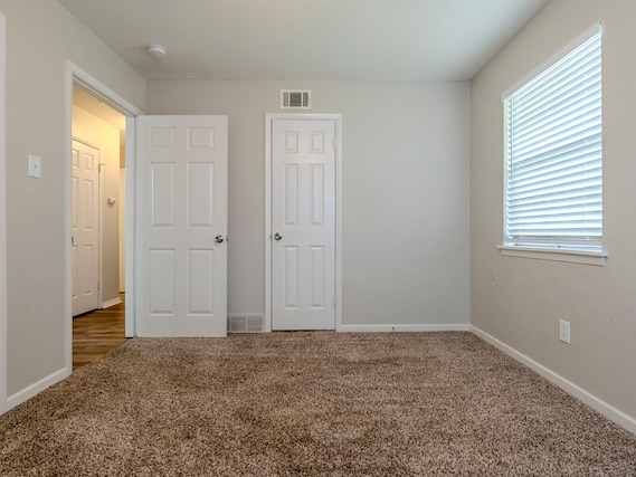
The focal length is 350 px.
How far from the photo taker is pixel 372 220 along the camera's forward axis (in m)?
3.46

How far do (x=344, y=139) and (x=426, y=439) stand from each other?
2662 millimetres

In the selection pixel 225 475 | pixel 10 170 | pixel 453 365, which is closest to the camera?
pixel 225 475

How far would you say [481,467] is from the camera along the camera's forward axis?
1393 mm

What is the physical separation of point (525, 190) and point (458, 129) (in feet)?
3.81

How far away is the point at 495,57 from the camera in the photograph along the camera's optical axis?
116 inches

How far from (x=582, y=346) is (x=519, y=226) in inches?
38.6

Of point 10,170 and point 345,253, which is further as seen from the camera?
point 345,253

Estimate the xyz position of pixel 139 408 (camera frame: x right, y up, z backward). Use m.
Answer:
(-0.96, -0.91, -1.88)

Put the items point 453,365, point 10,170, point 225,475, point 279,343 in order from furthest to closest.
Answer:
point 279,343, point 453,365, point 10,170, point 225,475

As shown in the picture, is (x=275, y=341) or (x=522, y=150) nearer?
(x=522, y=150)

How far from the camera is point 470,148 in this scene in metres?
3.44

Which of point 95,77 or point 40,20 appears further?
point 95,77

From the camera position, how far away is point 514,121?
106 inches

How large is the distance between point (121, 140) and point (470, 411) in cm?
560

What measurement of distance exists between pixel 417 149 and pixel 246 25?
1.88 metres

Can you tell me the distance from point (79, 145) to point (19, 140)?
251 cm

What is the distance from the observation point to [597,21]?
1.86 m

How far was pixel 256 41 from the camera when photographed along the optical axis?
2.75 m

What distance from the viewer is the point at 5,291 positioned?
6.07ft

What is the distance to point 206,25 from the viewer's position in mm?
2526

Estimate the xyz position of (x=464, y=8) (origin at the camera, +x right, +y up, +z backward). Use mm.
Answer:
(975, 1534, -2313)

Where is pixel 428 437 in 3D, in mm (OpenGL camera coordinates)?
(508, -915, -1598)
